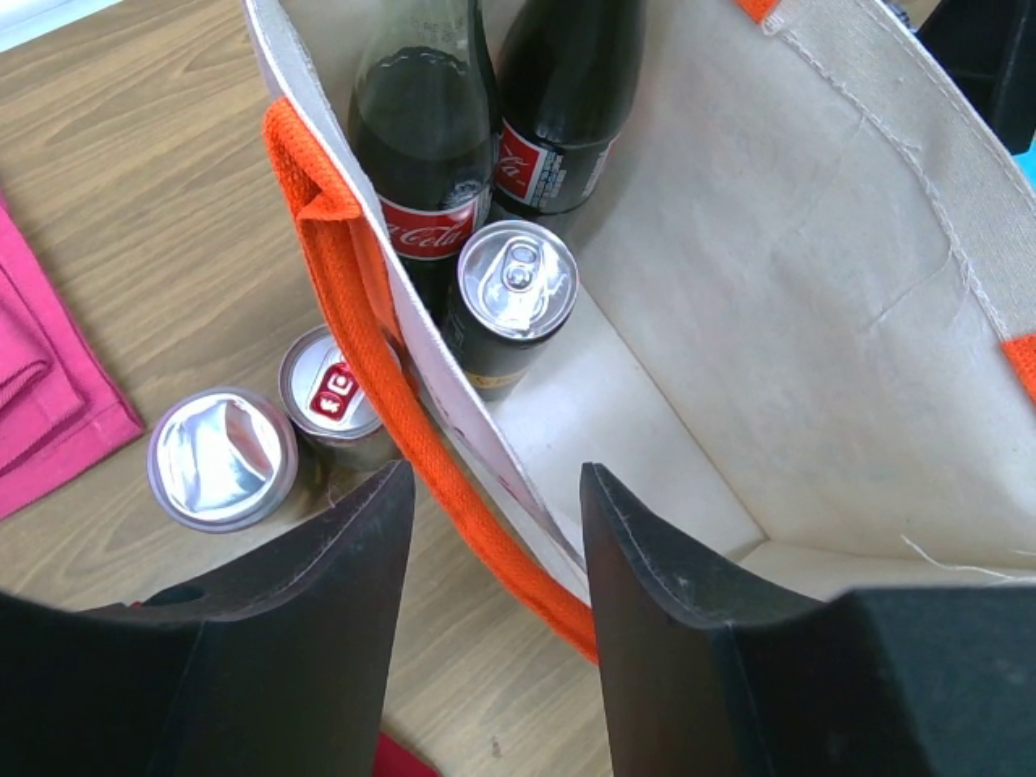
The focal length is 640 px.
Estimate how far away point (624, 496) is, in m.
0.12
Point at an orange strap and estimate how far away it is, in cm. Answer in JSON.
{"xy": [340, 243], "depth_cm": 16.5}
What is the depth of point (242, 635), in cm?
5.9
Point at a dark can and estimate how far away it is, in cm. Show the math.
Position in the image: (512, 298)
Opposite edges: (459, 269), (548, 339)
Size in pixels = √((548 − 459)² + (339 − 269)²) = 113 px
Actual size ≈ 4.9 cm
Depth = focal length × actual size / size in pixels = 640 × 4.9 / 113 = 27.8 cm
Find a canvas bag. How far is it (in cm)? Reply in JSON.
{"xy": [793, 355], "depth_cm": 31.3}
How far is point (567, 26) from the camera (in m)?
0.22
